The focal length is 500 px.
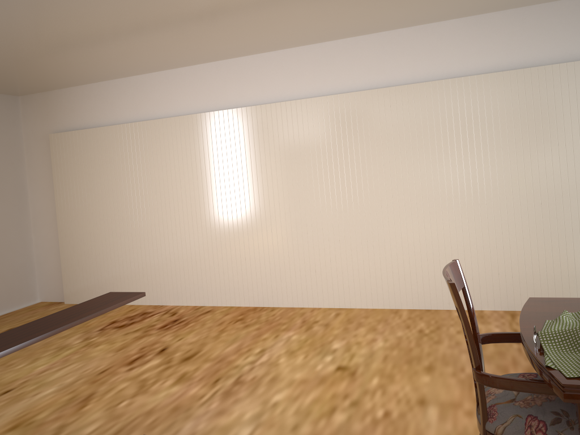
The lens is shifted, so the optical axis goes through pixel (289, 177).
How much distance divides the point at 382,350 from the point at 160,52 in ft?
10.2

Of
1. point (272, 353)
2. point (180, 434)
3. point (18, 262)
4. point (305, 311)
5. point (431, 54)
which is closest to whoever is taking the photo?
point (180, 434)

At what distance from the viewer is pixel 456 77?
4237 millimetres

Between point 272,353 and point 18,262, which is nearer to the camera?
point 272,353

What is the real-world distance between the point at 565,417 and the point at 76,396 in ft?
9.34

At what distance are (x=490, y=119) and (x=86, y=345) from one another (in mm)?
3813

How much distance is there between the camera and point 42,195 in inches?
231

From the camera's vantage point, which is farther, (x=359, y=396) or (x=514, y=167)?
(x=514, y=167)

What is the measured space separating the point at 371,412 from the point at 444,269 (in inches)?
55.7

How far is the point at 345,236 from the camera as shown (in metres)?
4.55

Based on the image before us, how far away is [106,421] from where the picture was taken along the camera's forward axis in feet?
9.10

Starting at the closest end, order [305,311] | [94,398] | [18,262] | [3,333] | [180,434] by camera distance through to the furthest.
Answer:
[3,333]
[180,434]
[94,398]
[305,311]
[18,262]

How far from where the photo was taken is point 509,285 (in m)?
4.09

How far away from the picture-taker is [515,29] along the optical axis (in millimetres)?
4061

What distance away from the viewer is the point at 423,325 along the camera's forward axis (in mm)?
3912

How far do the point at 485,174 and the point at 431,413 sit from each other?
2180 millimetres

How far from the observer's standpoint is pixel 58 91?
18.8 ft

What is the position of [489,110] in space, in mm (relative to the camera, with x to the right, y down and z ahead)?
(1627, -545, 4093)

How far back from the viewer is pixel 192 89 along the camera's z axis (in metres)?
5.12

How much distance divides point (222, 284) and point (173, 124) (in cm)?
170

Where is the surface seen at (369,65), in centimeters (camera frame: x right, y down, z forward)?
(71, -100, 448)

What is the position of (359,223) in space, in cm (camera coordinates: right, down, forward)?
(62, 41, 450)

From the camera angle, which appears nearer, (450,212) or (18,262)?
(450,212)
